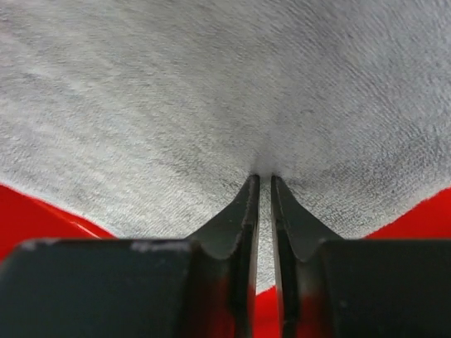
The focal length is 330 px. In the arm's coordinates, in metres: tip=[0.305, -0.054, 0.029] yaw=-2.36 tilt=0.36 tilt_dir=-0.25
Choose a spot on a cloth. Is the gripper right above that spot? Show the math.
Cloth: at (356, 69)
Going straight down, the gripper lands at: (266, 180)
Offset right in the image: about 0.034 m
Offset up in the image: about 0.056 m
Image right, in the arm's axes = (cos(yaw), sin(yaw)) = (cos(-2.36), sin(-2.36)) = (-0.710, -0.704)
Image up, in the arm's axes = (-sin(yaw), cos(yaw)) = (0.704, -0.710)
Move = offset right * image right + offset up * image up = 0.034 * (-0.710, -0.704) + 0.056 * (0.704, -0.710) = (0.015, -0.064) m
Target = tip + move = (0.305, -0.054) + (0.015, -0.064) = (0.320, -0.118) m
Distance to move = sqrt(0.015^2 + (-0.064)^2) = 0.066 m
Lined up (within 0.02 m)? 0.066 >= 0.02, so no
